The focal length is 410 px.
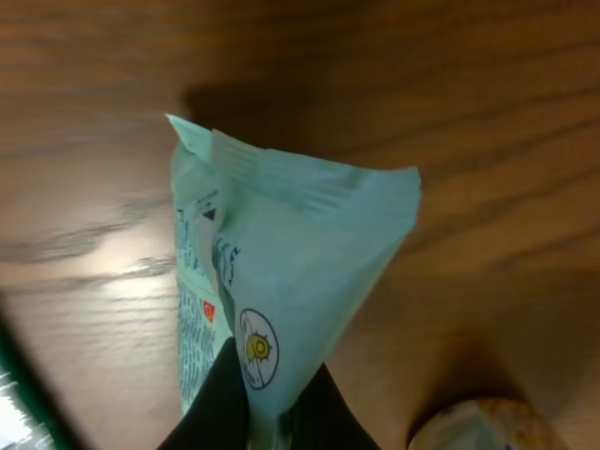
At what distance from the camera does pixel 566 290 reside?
167 mm

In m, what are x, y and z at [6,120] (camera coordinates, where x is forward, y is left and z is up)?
(0.114, 0.089, 0.032)

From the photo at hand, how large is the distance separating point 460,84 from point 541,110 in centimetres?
2.9

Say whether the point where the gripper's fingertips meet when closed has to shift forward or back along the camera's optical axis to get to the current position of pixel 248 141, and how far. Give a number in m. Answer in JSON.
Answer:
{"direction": "forward", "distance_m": 0.033}

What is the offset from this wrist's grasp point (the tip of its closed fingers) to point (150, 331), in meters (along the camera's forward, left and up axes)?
(0.057, 0.049, -0.007)

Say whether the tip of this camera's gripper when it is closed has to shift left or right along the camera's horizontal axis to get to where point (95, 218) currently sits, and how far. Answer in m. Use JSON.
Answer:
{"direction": "left", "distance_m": 0.060}

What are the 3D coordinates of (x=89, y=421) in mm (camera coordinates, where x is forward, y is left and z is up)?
(166, 90, -85)

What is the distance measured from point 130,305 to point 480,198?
0.131 meters

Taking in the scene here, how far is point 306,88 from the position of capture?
4.85 inches

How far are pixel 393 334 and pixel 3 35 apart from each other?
6.53 inches

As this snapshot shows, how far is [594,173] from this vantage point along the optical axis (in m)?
0.148

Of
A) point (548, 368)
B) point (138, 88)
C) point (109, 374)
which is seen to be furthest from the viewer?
point (548, 368)

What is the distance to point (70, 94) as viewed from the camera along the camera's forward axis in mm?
114

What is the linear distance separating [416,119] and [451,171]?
0.074 ft

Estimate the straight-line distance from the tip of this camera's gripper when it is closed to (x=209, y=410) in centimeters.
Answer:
3.4

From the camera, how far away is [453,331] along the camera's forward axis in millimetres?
169

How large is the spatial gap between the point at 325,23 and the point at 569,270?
0.426ft

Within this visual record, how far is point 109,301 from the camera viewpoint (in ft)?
0.471

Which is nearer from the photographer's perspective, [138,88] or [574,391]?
[138,88]

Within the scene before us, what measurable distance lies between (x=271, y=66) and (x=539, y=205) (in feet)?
0.345

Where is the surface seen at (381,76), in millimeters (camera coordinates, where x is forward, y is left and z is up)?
(125, -24, 45)

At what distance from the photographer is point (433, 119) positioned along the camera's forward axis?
132mm

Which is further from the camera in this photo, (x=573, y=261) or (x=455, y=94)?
(x=573, y=261)

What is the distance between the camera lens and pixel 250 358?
0.072 metres

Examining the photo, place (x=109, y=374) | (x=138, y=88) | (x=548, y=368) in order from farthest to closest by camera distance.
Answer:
(x=548, y=368)
(x=109, y=374)
(x=138, y=88)

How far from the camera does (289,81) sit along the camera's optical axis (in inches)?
4.79

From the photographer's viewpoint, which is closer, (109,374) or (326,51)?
(326,51)
